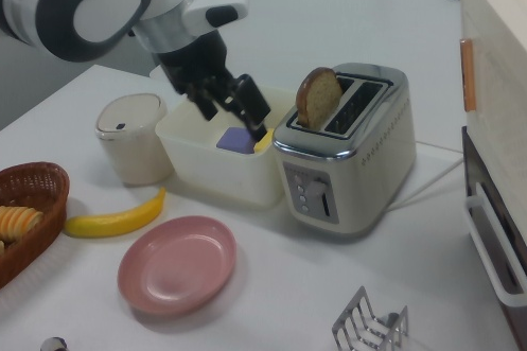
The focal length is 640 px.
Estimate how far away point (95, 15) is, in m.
0.574
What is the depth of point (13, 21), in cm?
60.0
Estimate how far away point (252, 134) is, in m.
0.769
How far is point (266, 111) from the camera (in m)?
0.739
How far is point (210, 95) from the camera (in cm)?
74.1
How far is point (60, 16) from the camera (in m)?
0.560
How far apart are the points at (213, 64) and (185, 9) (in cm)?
8.2
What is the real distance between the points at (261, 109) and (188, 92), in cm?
10.5
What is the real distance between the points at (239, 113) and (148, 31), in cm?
15.2
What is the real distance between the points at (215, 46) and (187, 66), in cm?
3.9
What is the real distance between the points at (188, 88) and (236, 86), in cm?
9.4
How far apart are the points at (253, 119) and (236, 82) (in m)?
0.047
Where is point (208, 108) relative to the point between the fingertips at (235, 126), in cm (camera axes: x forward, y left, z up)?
1.8, 3.6, 2.3
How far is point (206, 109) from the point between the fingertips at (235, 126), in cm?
4.7
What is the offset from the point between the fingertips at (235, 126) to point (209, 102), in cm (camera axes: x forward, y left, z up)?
1.7, 3.5, 3.1
